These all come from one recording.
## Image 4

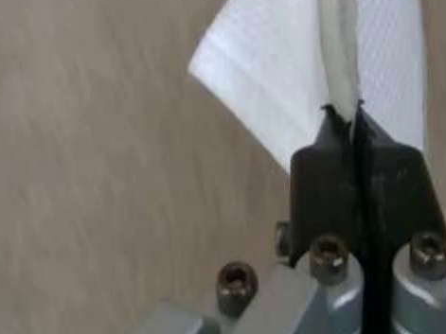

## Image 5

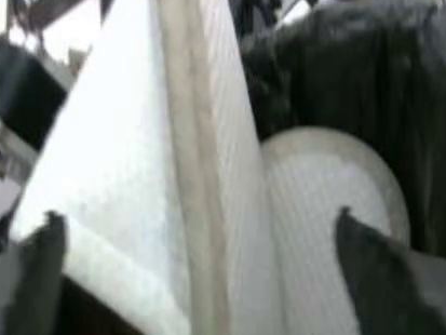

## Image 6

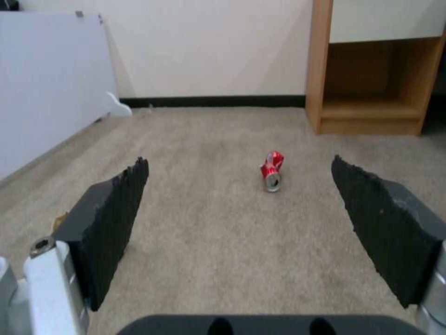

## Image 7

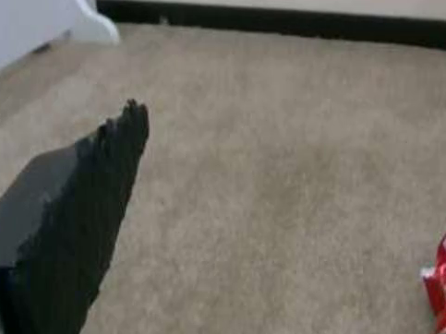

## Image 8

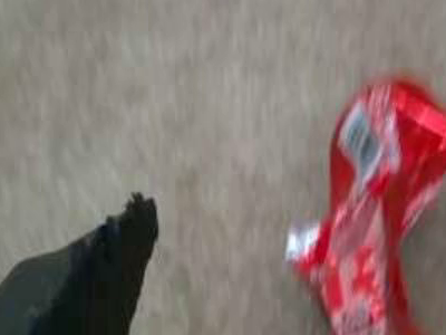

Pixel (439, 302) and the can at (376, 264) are 0.071 m apart.
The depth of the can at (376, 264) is 0.191 m.
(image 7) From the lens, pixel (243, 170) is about 0.696 m away.
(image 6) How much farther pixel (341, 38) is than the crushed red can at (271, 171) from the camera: 0.166 m.
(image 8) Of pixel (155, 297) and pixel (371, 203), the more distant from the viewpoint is pixel (155, 297).
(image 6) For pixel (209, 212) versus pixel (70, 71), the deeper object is pixel (70, 71).
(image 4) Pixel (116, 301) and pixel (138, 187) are 0.051 m apart.
